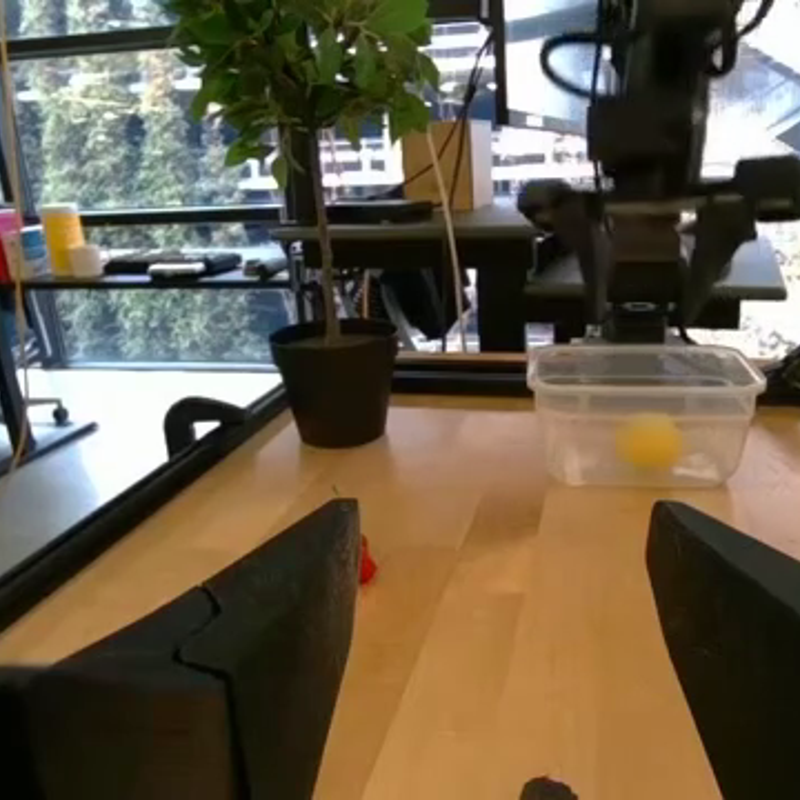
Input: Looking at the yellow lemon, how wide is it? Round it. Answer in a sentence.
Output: The real width of the yellow lemon is roughly 5 cm.
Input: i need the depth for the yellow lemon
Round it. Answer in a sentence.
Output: The photo places the yellow lemon at a depth of 53 cm.
